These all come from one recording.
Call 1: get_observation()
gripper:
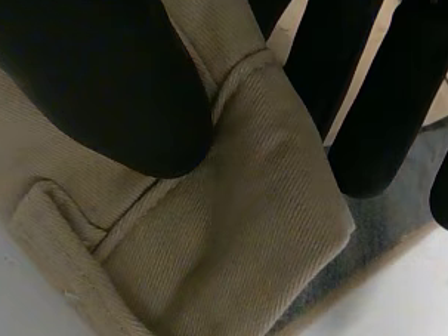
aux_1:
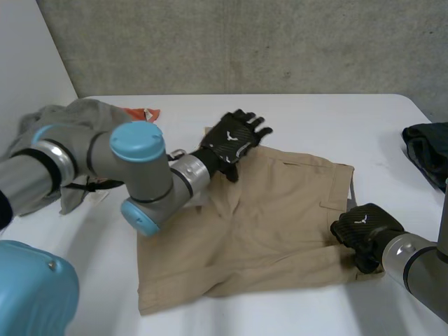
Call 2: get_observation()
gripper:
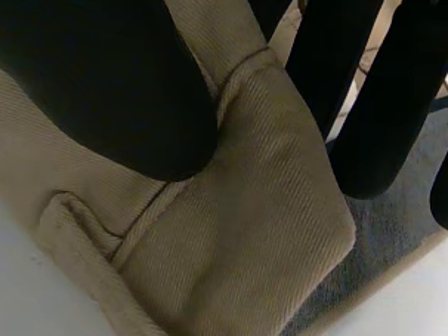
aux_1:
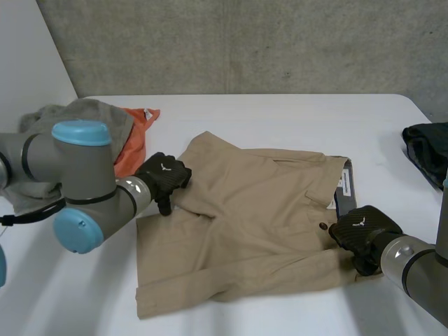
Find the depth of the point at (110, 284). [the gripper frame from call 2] Somewhere near 12.3 centimetres.
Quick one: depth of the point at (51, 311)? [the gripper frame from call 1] That's 13.5 centimetres.
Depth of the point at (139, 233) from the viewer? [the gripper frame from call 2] That's 12.4 centimetres.
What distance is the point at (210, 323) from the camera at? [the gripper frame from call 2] 12.6 centimetres.
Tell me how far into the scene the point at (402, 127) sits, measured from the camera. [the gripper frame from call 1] Roughly 13.0 centimetres.
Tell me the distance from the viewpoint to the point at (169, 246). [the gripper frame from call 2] Close to 12.5 centimetres.
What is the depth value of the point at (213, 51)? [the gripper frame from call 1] Close to 12.0 centimetres.
